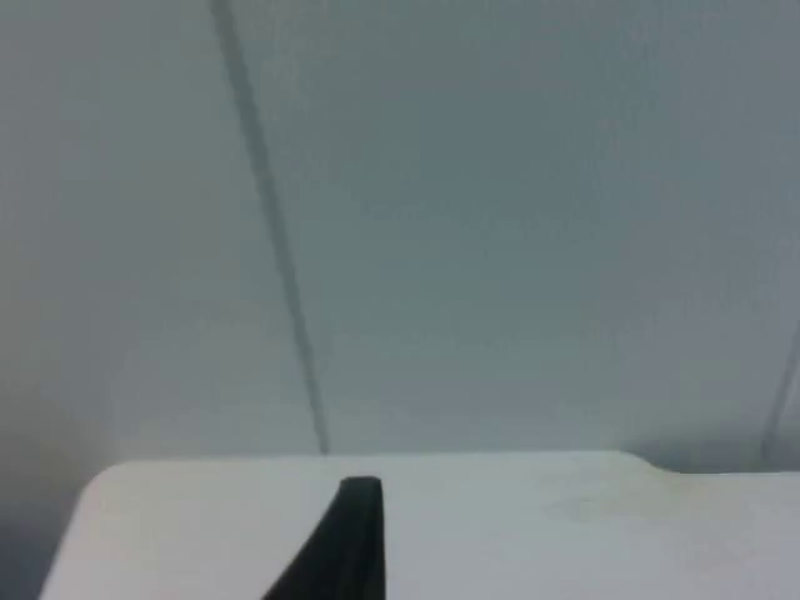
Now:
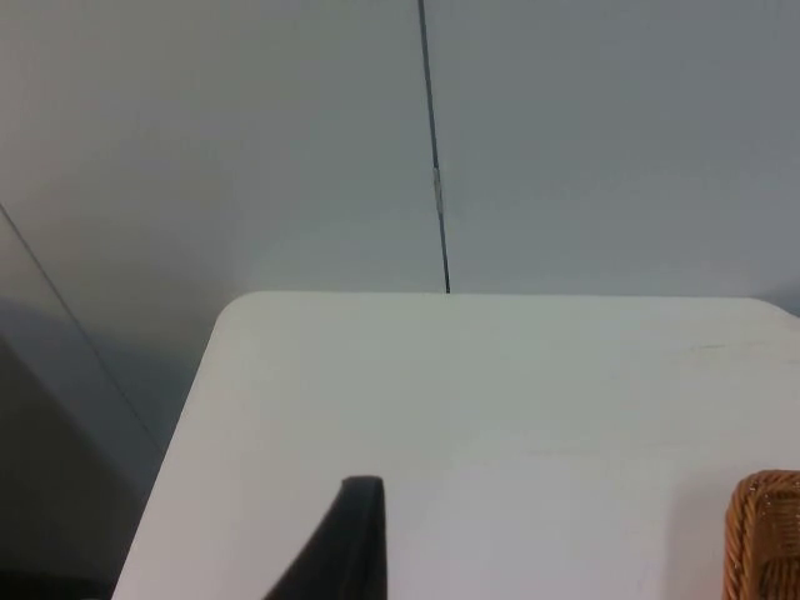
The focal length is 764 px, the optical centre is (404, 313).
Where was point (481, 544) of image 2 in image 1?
out of view
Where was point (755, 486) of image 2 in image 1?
out of view
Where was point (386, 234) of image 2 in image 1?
[257, 399]
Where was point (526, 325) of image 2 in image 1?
[405, 483]
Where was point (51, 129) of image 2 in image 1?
out of view
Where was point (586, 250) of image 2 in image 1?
[456, 405]
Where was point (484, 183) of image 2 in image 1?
[350, 346]
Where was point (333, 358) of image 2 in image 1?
[203, 534]
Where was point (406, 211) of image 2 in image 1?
[276, 376]
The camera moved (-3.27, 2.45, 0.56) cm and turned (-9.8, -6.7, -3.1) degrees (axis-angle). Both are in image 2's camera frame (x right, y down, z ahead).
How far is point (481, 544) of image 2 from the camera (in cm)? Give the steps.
Same point in image 1: out of view, so can't triangulate
Estimated depth ≈ 54.3 cm
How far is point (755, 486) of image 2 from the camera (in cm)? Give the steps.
Same point in image 1: out of view, so can't triangulate
Estimated depth ≈ 48.2 cm
